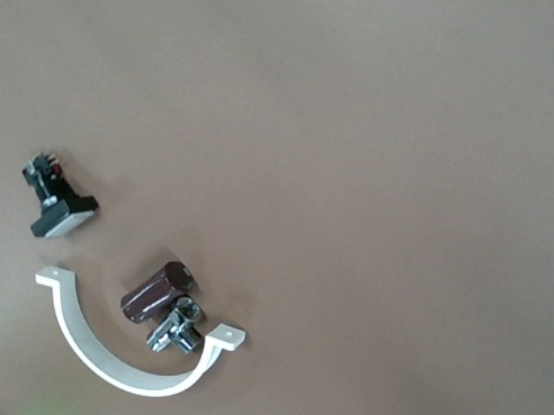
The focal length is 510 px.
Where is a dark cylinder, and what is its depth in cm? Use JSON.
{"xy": [156, 292], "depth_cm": 41.4}
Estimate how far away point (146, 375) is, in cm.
47.9
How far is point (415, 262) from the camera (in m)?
0.367
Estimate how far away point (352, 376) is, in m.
0.417
